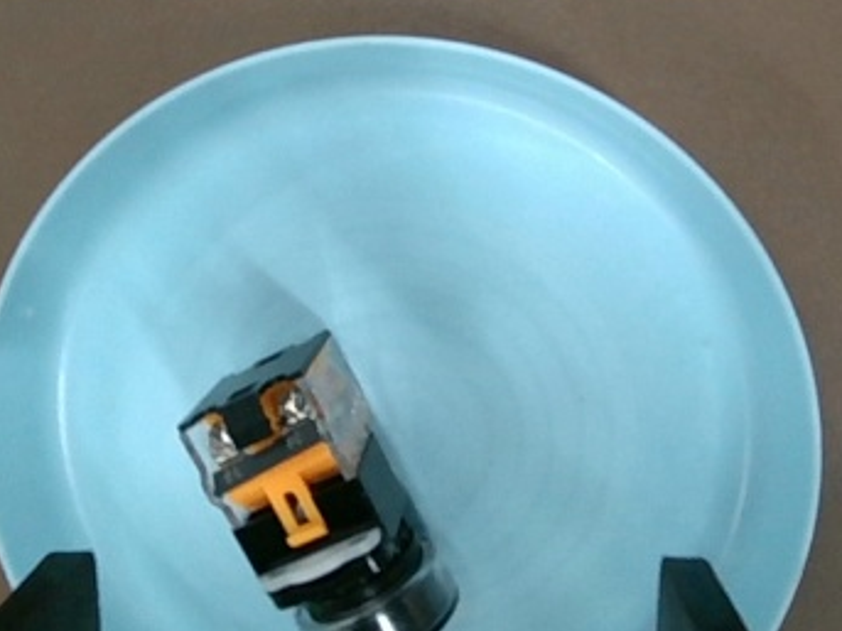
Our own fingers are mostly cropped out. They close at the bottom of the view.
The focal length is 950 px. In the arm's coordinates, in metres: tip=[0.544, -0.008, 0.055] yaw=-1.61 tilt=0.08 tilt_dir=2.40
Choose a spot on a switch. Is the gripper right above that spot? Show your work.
Switch: at (310, 497)
Where the gripper would land: (395, 525)
Gap right in the picture ≈ -0.017 m
Gap up in the picture ≈ 0.007 m
Picture right, in the arm's axes = (cos(yaw), sin(yaw)) = (cos(-1.61), sin(-1.61)) = (-0.039, -0.999)
Picture up, in the arm's axes = (-sin(yaw), cos(yaw)) = (0.999, -0.039)
Move = gap right · picture right + gap up · picture up = -0.017 · (-0.039, -0.999) + 0.007 · (0.999, -0.039) = (0.008, 0.017) m
Target = tip + move = (0.544, -0.008) + (0.008, 0.017) = (0.552, 0.009) m
Length of the move = √(0.008² + 0.017²) = 0.019 m
Lined up (within 0.02 m)? 0.019 < 0.02, so yes
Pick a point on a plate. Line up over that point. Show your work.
Plate: at (627, 315)
Where the gripper would land: (395, 525)
Gap right in the picture ≈ 0.051 m
Gap up in the picture ≈ 0.038 m
Picture right, in the arm's axes = (cos(yaw), sin(yaw)) = (cos(-1.61), sin(-1.61)) = (-0.039, -0.999)
Picture up, in the arm's axes = (-sin(yaw), cos(yaw)) = (0.999, -0.039)
Move = gap right · picture right + gap up · picture up = 0.051 · (-0.039, -0.999) + 0.038 · (0.999, -0.039) = (0.036, -0.052) m
Target = tip + move = (0.544, -0.008) + (0.036, -0.052) = (0.580, -0.060) m
Length of the move = √(0.036² + (-0.052)²) = 0.063 m
Lined up before moving (within 0.02 m)? 0.063 ≥ 0.02, so no
